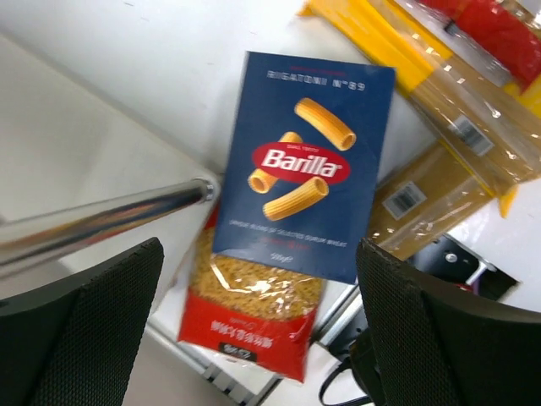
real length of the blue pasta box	19.2 cm
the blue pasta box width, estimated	13.4 cm
